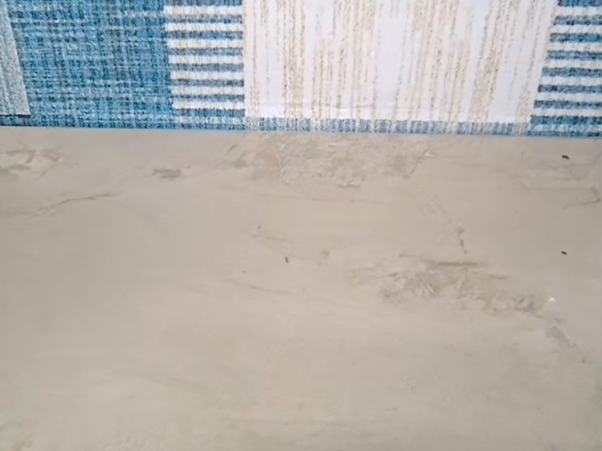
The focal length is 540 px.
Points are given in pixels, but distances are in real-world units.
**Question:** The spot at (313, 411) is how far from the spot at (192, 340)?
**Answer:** ~7.2 centimetres

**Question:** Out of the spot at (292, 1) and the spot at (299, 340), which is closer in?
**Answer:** the spot at (299, 340)

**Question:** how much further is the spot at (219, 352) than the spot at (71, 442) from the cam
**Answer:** ~4.1 centimetres

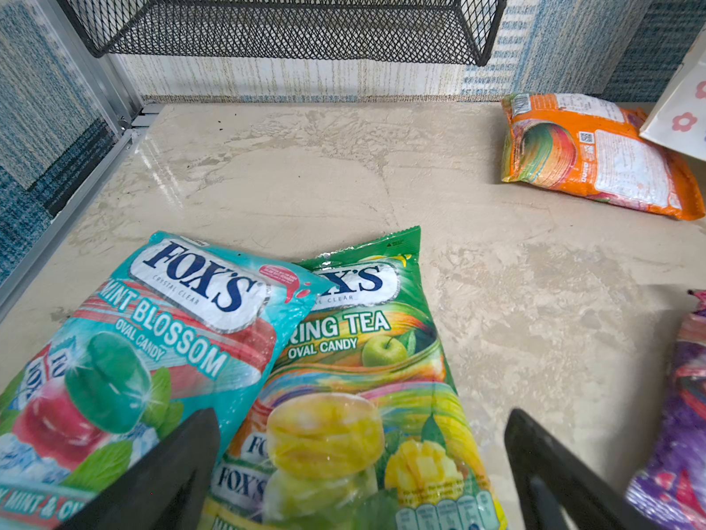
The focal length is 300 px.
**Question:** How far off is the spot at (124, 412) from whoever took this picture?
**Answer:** ~13.2 centimetres

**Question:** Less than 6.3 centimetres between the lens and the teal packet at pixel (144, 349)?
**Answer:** no

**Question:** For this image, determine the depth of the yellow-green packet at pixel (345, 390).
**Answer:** ~14.1 centimetres

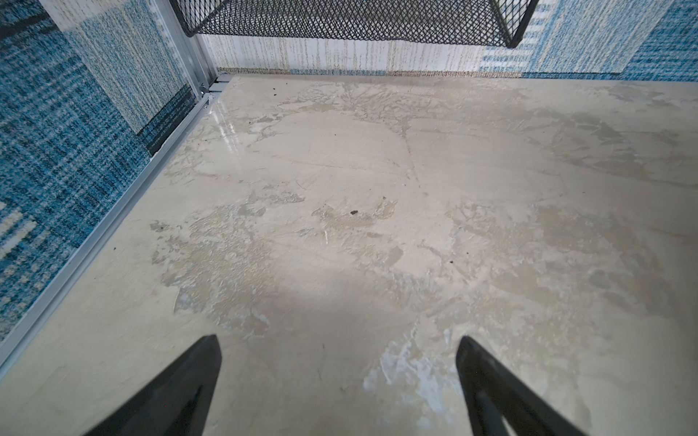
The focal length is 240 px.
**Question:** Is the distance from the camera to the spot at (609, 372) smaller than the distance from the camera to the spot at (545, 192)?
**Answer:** yes

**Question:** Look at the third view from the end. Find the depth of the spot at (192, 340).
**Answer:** ~28.1 centimetres

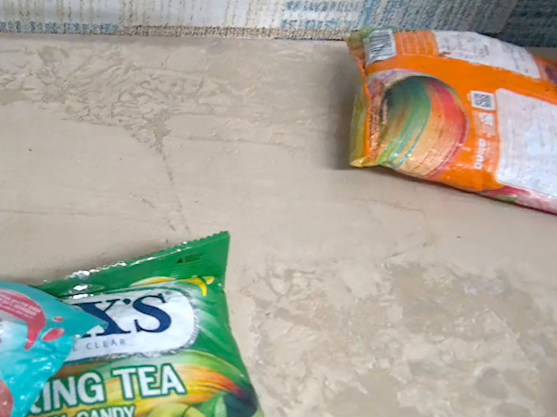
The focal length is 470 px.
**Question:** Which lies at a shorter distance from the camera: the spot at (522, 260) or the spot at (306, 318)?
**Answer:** the spot at (306, 318)

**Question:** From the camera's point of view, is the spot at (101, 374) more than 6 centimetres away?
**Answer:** yes

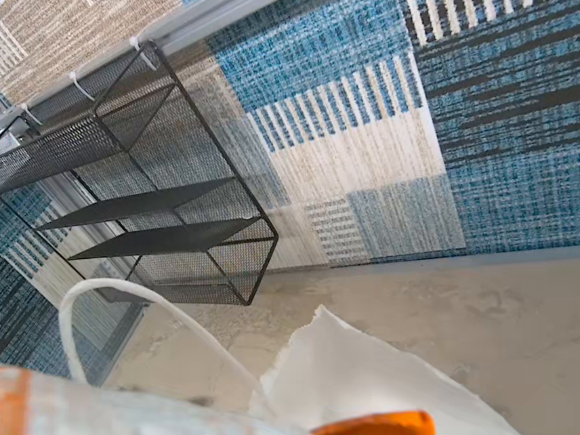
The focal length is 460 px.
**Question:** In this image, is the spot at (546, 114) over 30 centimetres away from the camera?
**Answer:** yes

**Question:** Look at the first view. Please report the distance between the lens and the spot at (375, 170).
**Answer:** ~41.7 centimetres

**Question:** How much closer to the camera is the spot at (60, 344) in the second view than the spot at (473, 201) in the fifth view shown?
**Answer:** 43.9 centimetres

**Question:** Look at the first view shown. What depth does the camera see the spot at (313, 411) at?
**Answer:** ~25.2 centimetres

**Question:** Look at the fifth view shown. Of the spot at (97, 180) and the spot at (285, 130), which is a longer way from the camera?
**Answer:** the spot at (97, 180)

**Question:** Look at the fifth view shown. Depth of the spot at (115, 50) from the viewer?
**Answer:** ~54.0 centimetres

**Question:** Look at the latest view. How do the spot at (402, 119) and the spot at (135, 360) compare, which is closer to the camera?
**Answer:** the spot at (402, 119)

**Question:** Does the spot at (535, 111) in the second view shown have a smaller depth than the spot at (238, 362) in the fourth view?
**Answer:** no

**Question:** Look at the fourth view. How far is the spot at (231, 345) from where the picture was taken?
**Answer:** ~18.0 centimetres

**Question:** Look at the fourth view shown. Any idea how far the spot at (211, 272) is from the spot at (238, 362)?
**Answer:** ~4.1 centimetres

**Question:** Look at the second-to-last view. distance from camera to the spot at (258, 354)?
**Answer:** ~20.4 centimetres

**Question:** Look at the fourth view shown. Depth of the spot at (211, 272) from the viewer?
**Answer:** ~20.2 centimetres

